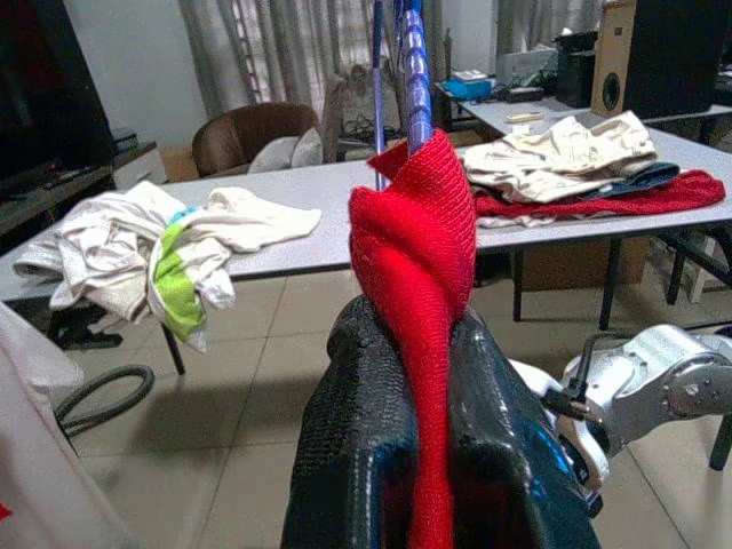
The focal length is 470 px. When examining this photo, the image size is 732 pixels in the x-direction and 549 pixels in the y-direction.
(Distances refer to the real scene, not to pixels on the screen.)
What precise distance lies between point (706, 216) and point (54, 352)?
1.230 m

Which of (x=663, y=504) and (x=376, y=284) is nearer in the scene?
(x=376, y=284)

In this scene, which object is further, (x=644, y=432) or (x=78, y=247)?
(x=78, y=247)

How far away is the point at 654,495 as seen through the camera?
3.739ft

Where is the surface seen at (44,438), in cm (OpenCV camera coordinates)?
(-65.0, 31.7, 90.1)

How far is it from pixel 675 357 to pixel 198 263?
0.746 m

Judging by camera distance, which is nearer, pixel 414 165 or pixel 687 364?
pixel 414 165

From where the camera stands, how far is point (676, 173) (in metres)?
0.865

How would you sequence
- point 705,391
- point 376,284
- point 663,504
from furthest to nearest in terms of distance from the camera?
point 663,504, point 705,391, point 376,284

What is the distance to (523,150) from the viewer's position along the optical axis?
3.315 feet

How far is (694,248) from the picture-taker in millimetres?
1187

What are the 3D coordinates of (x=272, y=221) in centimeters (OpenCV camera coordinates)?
(-21.4, -11.9, 97.8)

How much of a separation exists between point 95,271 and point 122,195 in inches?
8.50

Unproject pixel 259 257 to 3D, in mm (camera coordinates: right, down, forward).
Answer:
(-221, -38, 890)

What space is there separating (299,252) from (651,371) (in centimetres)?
67.2

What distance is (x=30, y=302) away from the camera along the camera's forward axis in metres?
0.852

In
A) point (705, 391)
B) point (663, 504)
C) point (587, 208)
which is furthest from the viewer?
point (663, 504)

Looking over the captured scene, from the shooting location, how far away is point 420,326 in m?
0.067

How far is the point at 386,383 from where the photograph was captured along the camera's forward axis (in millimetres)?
62

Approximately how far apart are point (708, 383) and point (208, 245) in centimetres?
78.8

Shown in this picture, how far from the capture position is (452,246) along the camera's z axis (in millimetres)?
73

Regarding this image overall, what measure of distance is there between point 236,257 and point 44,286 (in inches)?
14.42

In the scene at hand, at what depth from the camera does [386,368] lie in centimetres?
6.5
